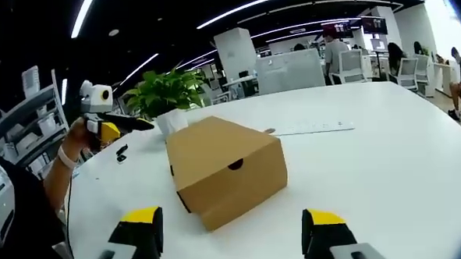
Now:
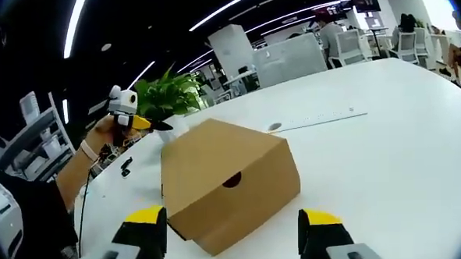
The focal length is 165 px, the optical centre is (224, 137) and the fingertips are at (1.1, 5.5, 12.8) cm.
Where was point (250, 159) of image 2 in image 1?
[249, 150]
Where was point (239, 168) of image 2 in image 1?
[241, 156]
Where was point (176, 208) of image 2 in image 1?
[185, 183]
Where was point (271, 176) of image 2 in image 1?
[264, 167]
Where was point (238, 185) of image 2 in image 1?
[240, 169]
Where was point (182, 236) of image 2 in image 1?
[187, 208]
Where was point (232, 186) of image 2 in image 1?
[235, 169]
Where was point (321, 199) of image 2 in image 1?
[305, 192]
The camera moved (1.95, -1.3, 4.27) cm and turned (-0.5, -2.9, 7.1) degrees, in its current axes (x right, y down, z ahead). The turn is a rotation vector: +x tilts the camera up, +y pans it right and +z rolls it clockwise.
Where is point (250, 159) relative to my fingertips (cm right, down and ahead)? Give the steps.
In image 1: (249, 150)
Lens distortion: small
With the camera's turn undone = (249, 150) rotated by (0.5, 2.9, -7.1) degrees = (259, 145)
Parallax in y = 145 - 159 = -14 px
Pixels from centre = 145 - 137 = 8 px
Depth = (focal length * move down - pixels from centre * move ahead) / parallax = (165 * (-1.3) - 8 * 4.27) / (-14) = (-214.5 - 34.16) / (-14) = -248.66 / (-14) = 17.8 cm
Right of the camera = (x - centre x) * depth / focal length = (250 - 224) * 17.8 / 165 = 2.8 cm
Down from the camera = (y - centre y) * depth / focal length = (159 - 137) * 17.8 / 165 = 2.4 cm
From the fingertips = (right, down, depth) - fingertips = (2.8, 2.4, 17.8) - (1.1, 5.5, 12.8) = (1.7, -3.1, 5.0) cm
Would the fingertips close on that exact spot? no
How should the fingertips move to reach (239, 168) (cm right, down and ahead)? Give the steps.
In image 1: (241, 156)
Lens distortion: small
With the camera's turn undone = (241, 156) rotated by (0.5, 2.9, -7.1) degrees = (252, 152)
Parallax in y = 152 - 168 = -16 px
Pixels from centre = 152 - 137 = 15 px
Depth = (focal length * move down - pixels from centre * move ahead) / parallax = (165 * (-1.3) - 15 * 4.27) / (-16) = (-214.5 - 64.05) / (-16) = -278.55 / (-16) = 17.4 cm
Right of the camera = (x - centre x) * depth / focal length = (239 - 224) * 17.4 / 165 = 1.6 cm
Down from the camera = (y - centre y) * depth / focal length = (168 - 137) * 17.4 / 165 = 3.3 cm
From the fingertips = (right, down, depth) - fingertips = (1.6, 3.3, 17.4) - (1.1, 5.5, 12.8) = (0.5, -2.2, 4.6) cm
Would the fingertips close on that exact spot? no
